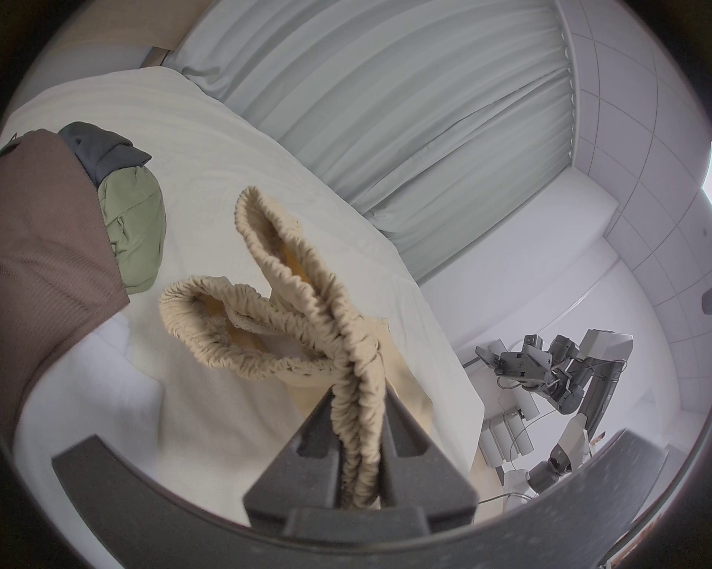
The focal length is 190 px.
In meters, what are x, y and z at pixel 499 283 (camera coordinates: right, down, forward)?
(1.547, -0.023, 1.773)

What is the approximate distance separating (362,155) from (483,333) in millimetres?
2290

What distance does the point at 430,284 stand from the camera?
217.4 centimetres

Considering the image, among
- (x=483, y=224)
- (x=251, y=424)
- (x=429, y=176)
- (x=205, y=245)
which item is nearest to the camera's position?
(x=251, y=424)

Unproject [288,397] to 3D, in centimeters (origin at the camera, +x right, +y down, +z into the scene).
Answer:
(-7.4, 12.4, 18.7)

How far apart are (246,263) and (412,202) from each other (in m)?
1.39

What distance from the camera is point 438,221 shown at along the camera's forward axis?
158.1cm

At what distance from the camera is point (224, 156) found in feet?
1.13

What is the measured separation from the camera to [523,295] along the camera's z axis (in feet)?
5.36

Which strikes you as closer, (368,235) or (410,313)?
(410,313)

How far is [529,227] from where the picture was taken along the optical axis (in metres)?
1.62

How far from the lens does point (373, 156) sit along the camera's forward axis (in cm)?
105.9

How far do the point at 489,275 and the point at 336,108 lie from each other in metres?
2.05

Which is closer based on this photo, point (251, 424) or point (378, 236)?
point (251, 424)

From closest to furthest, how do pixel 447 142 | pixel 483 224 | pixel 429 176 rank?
pixel 447 142 < pixel 429 176 < pixel 483 224

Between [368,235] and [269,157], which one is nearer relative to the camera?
[269,157]

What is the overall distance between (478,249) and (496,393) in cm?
183.6

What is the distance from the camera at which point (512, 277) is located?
5.585 ft

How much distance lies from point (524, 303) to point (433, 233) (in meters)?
1.53

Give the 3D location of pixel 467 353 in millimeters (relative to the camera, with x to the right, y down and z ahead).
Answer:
(1399, 863, 2134)

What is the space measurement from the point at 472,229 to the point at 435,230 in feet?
1.64

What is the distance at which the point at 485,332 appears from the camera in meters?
2.05

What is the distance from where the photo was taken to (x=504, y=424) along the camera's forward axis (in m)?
1.51
